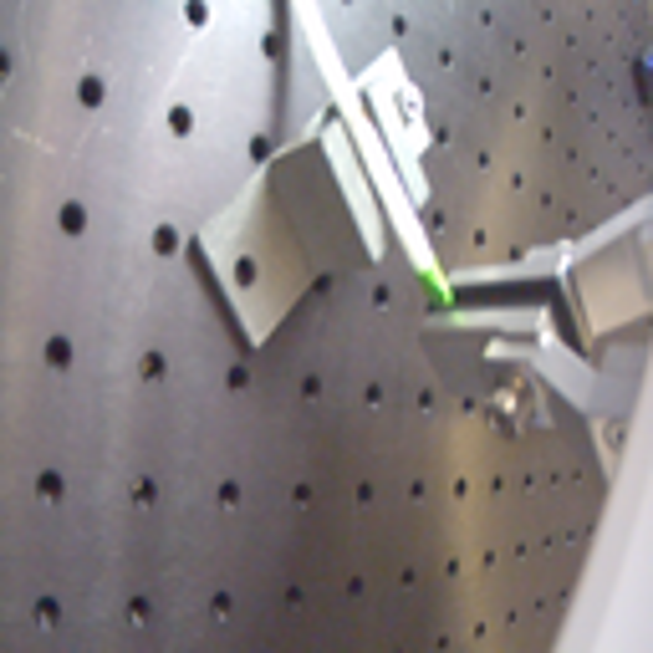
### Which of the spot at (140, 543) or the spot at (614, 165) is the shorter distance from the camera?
The spot at (140, 543).

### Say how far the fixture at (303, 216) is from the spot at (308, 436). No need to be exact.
Roughly 50 millimeters.

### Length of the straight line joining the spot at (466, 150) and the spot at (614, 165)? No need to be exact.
About 145 millimeters apart.

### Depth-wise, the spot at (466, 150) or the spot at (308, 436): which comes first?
The spot at (308, 436), by the look of it.

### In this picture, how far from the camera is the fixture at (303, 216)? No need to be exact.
The camera is 147 millimeters from the fixture at (303, 216).

